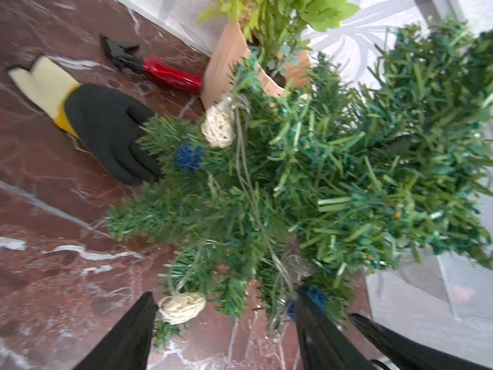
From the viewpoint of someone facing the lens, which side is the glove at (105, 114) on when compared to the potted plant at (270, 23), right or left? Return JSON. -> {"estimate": "right"}
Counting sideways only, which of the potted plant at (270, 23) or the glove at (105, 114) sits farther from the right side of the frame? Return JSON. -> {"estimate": "the glove"}
